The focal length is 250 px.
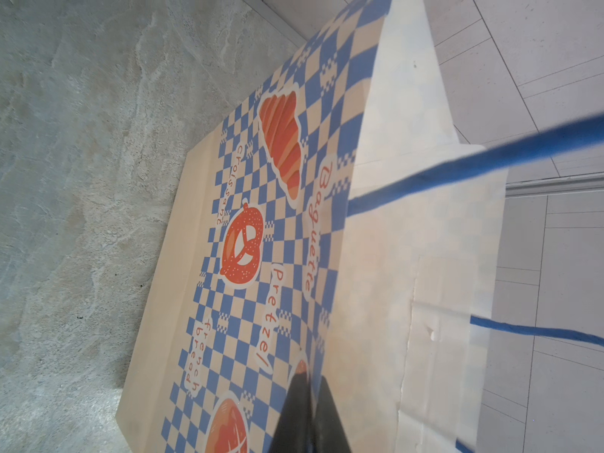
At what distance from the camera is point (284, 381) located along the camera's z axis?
0.372 feet

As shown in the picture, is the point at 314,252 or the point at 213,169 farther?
the point at 213,169

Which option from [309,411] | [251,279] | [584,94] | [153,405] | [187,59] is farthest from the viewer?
[584,94]

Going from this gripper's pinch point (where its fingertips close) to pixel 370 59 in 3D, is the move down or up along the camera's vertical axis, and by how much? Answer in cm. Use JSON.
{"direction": "up", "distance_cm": 10.5}

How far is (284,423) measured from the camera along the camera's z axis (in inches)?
2.51

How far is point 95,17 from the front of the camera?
259 millimetres

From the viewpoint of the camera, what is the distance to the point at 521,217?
2.477 ft

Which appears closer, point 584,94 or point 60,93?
point 60,93

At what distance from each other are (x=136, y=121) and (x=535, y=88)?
607 mm

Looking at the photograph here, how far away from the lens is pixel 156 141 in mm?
291

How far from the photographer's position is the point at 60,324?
0.247 meters

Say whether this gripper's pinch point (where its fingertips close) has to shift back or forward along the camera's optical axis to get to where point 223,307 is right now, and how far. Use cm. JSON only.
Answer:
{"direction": "forward", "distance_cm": 6.9}

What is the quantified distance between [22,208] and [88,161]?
65 mm

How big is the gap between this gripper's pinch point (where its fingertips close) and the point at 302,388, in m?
0.019

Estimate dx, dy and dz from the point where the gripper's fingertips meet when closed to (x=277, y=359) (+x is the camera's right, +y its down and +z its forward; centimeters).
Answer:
(-1.4, 0.6, 2.6)

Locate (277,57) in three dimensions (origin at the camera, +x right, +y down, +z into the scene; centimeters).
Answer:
(-3.6, -22.8, 37.3)

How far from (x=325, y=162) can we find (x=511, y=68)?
50.5cm

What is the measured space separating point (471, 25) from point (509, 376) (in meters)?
0.816

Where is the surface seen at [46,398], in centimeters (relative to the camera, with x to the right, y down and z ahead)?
(-24.4, 15.4, 24.1)

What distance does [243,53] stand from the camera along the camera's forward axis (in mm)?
343

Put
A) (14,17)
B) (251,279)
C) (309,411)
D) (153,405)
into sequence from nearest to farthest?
(309,411) < (251,279) < (153,405) < (14,17)

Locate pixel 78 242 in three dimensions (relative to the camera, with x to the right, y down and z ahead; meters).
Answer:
(-0.221, 0.015, 0.254)

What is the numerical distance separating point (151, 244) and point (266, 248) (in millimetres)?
210

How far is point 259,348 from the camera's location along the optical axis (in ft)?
0.427

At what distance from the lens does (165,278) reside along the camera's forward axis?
256mm

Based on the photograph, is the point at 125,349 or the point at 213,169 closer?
the point at 213,169

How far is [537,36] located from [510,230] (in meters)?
0.579
